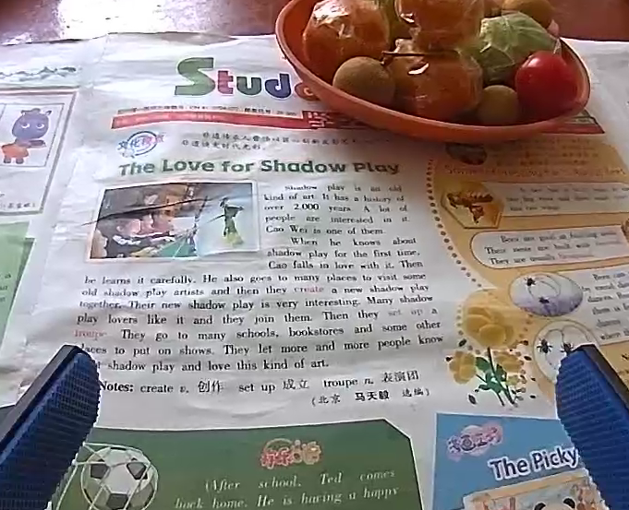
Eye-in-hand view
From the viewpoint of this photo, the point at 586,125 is 26.9 centimetres away.
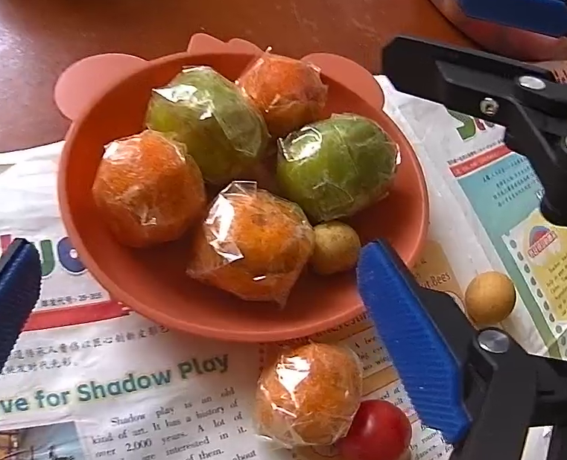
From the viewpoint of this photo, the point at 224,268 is 15.7 centimetres away.
